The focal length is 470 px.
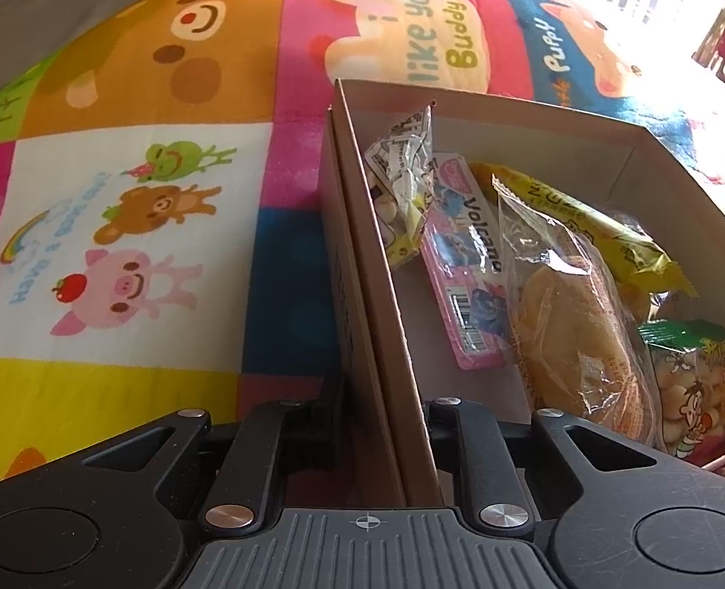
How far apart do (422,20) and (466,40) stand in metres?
0.04

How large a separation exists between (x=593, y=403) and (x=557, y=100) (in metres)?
0.30

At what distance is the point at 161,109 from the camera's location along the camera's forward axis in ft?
0.92

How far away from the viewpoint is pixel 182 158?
0.28m

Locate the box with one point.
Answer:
[365,257]

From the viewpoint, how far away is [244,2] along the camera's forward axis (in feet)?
1.00

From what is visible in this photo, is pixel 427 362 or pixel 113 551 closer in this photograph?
pixel 113 551

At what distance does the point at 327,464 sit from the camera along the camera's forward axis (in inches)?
3.83

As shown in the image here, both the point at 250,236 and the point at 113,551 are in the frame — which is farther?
the point at 250,236

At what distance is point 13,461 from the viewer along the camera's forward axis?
0.13 m

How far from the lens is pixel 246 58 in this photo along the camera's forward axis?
29.4 cm

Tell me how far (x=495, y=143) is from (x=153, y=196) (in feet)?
0.61

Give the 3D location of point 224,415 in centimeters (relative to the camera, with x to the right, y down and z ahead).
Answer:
(-5.0, 4.4, 15.9)

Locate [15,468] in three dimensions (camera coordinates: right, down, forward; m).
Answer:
(-0.126, 0.066, 0.126)

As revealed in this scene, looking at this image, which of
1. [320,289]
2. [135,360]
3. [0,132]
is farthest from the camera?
[0,132]

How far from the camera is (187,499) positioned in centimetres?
7.4

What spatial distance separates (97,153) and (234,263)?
0.514 feet

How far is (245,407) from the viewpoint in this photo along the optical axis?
0.16 metres
